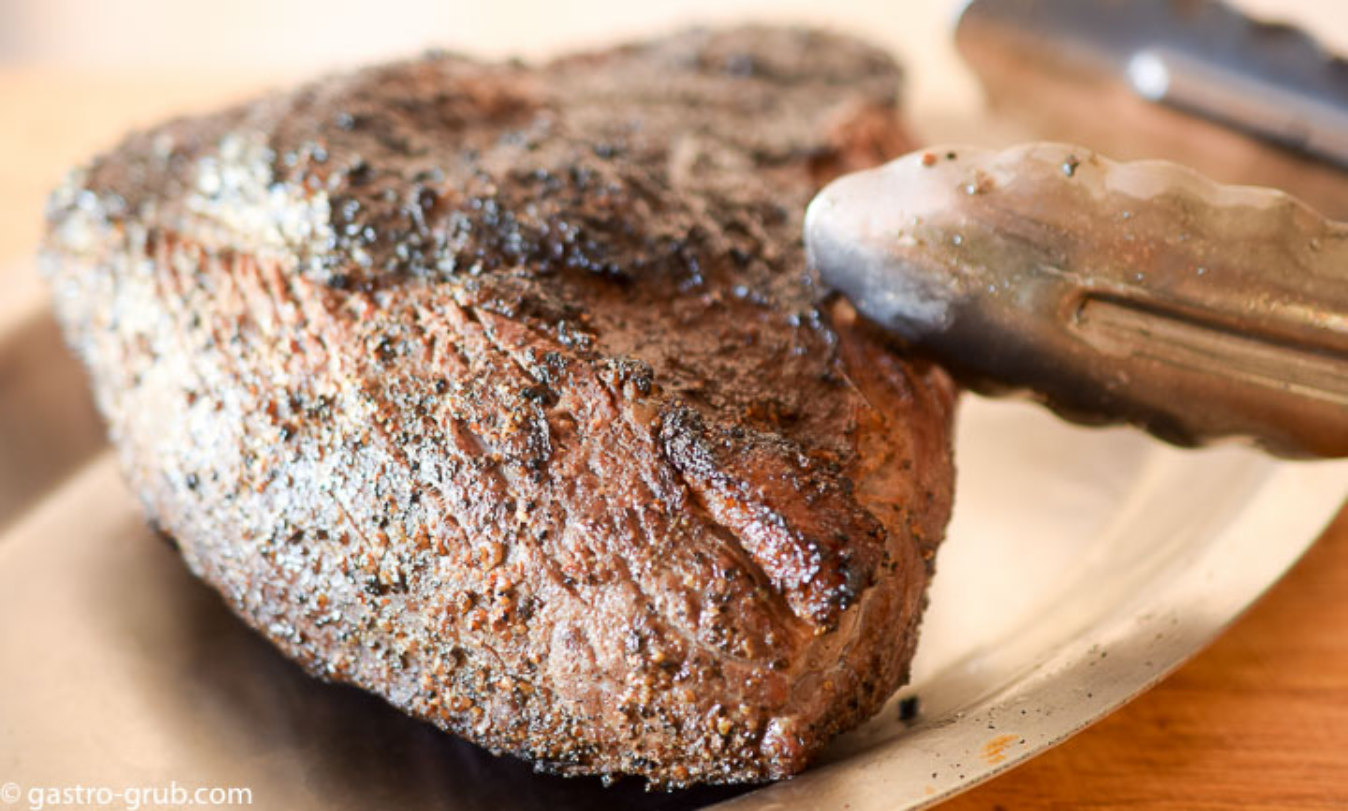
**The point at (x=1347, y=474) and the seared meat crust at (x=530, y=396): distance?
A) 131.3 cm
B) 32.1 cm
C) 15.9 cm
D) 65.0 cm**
C)

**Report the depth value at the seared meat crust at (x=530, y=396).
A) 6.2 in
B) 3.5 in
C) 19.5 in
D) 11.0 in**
D)

